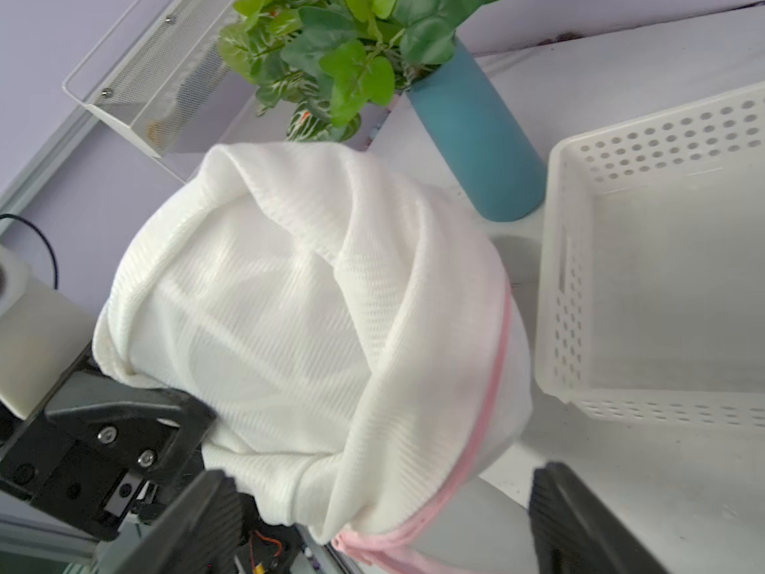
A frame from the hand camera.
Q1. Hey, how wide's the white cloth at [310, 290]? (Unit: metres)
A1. about 0.121 m

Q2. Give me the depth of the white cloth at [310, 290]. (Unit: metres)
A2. about 0.144 m

